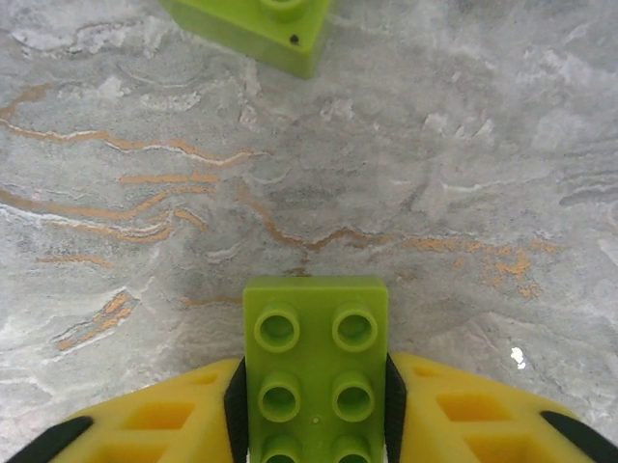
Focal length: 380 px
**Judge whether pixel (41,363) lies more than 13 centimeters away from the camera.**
No

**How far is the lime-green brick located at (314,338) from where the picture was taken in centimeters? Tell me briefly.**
Close to 8.2 centimeters.

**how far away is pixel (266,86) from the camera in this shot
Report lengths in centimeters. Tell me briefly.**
About 8.4 centimeters.

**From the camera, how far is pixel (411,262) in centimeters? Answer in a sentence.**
It's roughly 9.0 centimeters from the lens.

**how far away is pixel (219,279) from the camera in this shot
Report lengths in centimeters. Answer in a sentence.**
It's roughly 9.1 centimeters from the lens.

